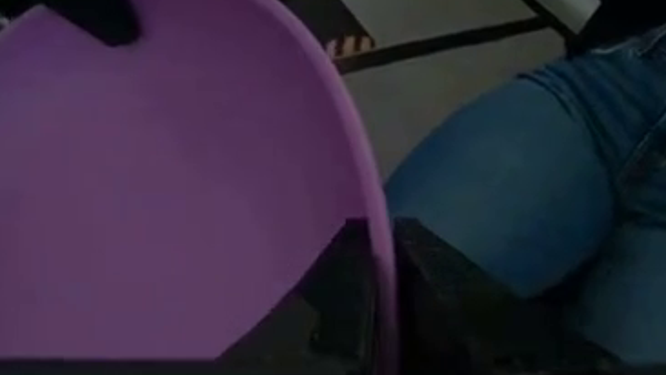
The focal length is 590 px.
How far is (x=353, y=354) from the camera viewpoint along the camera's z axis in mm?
61

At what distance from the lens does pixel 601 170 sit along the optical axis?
1.944 feet

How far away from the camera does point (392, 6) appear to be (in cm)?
197.3

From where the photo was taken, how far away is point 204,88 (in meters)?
0.15

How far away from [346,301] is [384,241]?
0.073 ft

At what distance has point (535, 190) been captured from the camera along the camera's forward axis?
0.57 metres

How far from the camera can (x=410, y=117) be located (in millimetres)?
1658

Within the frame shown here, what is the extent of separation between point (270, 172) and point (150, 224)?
0.141 feet

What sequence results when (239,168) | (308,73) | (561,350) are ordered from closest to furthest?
1. (561,350)
2. (308,73)
3. (239,168)

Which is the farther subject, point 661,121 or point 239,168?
point 661,121

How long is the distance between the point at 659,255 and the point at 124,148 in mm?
526

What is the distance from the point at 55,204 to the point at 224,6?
0.270ft

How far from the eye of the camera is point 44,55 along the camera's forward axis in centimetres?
17.7

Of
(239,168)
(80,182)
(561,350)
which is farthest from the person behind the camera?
(80,182)

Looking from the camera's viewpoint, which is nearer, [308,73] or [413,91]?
[308,73]

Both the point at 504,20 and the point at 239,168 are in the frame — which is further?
the point at 504,20

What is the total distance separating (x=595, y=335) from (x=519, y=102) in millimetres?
249

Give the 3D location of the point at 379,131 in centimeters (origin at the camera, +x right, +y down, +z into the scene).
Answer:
(12.6, -15.2, 160.2)

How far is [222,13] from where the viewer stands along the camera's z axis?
0.14 metres

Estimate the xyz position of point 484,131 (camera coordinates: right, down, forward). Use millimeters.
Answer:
(159, -58, 614)

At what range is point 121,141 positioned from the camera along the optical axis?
0.556 ft

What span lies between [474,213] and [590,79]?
0.677 feet

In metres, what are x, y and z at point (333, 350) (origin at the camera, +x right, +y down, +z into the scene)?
(0.000, 0.017, 0.062)
